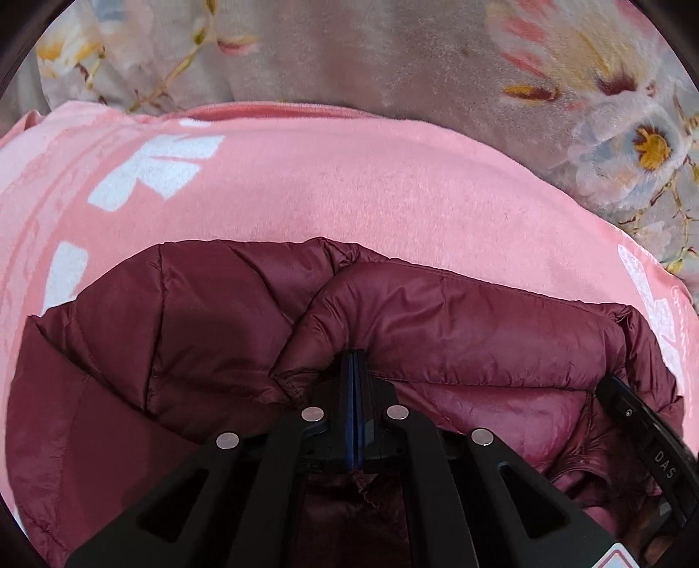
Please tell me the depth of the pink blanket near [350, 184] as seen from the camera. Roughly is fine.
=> Approximately 6 in.
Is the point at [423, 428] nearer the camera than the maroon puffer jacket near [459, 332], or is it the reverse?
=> That's the point at [423, 428].
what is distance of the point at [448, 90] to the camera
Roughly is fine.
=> 7 in.
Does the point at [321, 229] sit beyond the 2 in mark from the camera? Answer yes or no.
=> yes
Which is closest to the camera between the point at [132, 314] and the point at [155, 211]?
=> Pretty sure it's the point at [132, 314].
